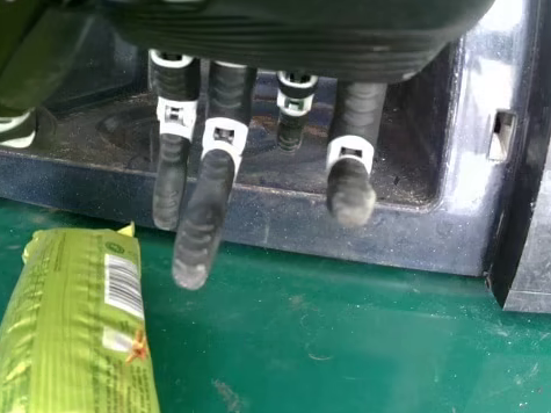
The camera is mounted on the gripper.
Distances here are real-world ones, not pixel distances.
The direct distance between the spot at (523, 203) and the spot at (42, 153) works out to 275 millimetres.
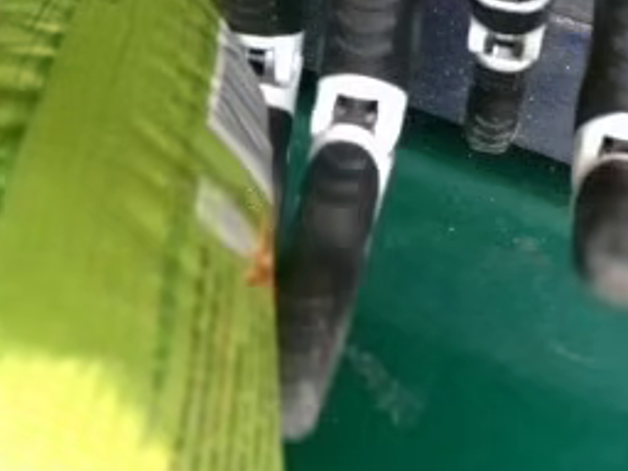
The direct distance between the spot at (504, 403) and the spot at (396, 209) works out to 65 millimetres.
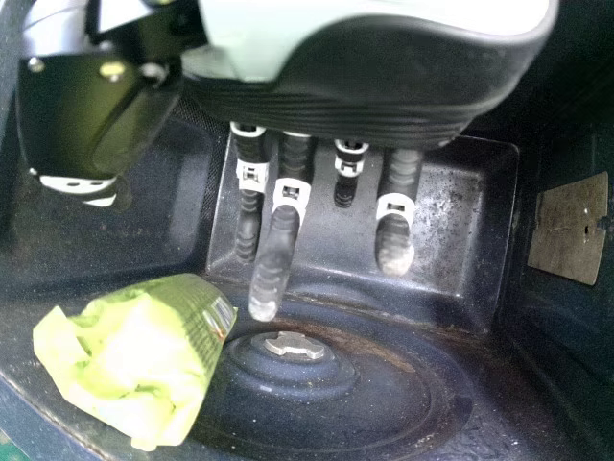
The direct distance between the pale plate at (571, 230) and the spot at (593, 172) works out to 36 millimetres.
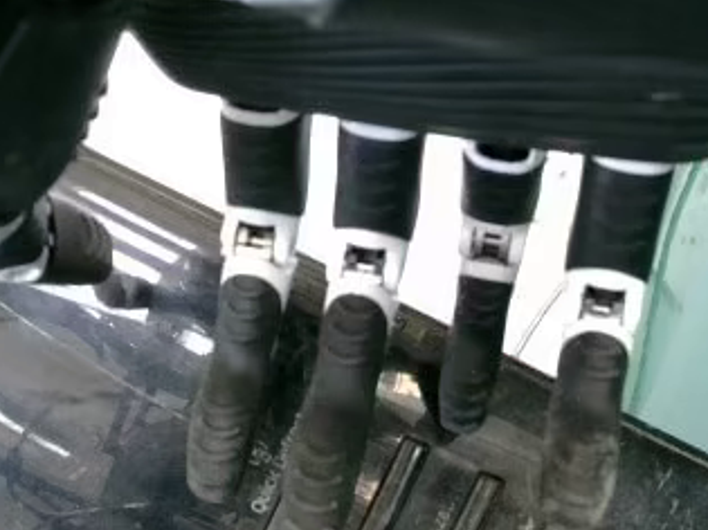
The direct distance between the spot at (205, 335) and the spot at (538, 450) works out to 72 millimetres.
